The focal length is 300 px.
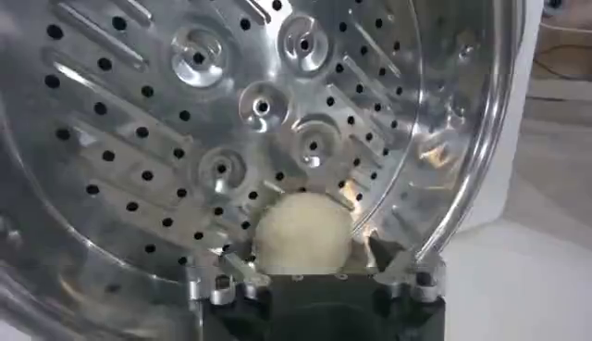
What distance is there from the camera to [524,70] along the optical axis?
0.539m

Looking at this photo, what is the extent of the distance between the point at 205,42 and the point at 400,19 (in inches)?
4.93

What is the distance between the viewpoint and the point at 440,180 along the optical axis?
0.223 metres

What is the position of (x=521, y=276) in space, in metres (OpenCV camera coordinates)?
(0.362, 0.164, 0.484)

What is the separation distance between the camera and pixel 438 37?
198mm

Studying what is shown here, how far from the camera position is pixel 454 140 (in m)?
0.217

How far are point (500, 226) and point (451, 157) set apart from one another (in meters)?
0.507

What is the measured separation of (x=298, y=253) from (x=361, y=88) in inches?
4.68

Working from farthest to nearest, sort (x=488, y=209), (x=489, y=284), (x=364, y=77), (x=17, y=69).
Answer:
(x=488, y=209)
(x=489, y=284)
(x=364, y=77)
(x=17, y=69)

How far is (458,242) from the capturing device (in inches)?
22.78

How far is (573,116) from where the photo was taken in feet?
3.245

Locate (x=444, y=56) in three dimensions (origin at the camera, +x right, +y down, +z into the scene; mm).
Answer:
(99, -80, 202)

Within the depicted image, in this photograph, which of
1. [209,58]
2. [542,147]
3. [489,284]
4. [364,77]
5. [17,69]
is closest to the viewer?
[17,69]

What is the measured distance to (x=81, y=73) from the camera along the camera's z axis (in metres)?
0.142

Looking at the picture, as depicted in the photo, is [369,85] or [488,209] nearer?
[369,85]

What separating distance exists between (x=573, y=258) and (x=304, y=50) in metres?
0.607

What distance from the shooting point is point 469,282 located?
1.590 ft

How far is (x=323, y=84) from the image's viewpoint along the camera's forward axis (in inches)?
7.78

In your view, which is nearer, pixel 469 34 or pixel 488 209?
pixel 469 34

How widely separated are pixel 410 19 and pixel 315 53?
0.225ft

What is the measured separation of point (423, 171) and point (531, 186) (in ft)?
2.282

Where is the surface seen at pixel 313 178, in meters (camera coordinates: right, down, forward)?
(0.011, 0.002, 0.217)

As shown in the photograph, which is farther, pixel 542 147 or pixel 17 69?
pixel 542 147
